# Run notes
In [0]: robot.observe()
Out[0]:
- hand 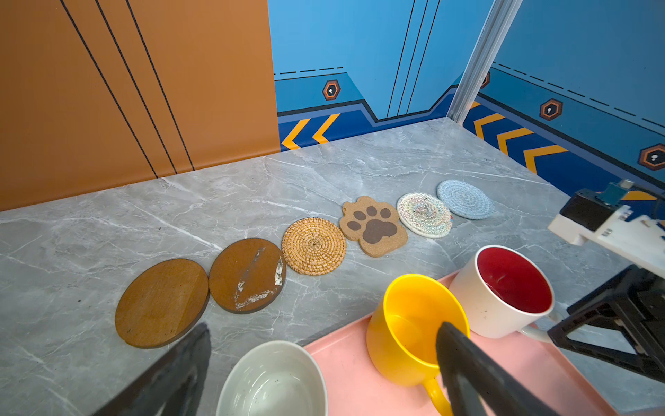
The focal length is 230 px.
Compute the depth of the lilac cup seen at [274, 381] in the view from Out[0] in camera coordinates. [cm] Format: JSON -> {"result_cm": 25.5}
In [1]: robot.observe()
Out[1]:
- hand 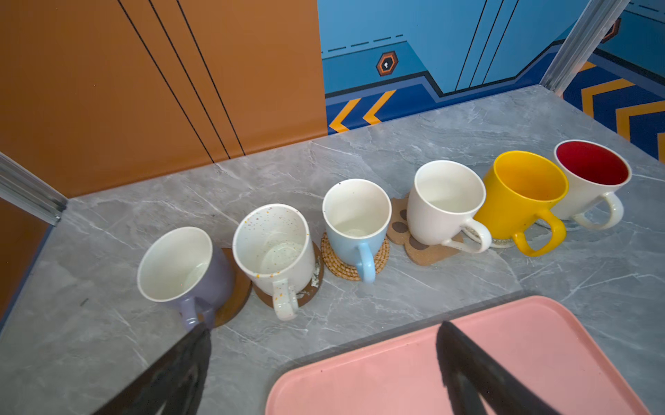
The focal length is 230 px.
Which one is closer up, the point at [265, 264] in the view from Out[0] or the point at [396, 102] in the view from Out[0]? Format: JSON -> {"result": "point at [265, 264] in the view from Out[0]"}
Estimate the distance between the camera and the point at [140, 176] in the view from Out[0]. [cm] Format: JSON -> {"result_cm": 48.9}
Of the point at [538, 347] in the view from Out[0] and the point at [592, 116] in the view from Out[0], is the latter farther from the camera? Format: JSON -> {"result": true}
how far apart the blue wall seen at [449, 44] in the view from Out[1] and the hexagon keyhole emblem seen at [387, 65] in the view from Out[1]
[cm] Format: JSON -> {"result_cm": 13.5}
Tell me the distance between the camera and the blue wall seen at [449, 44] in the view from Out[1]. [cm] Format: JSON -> {"result_cm": 47.9}
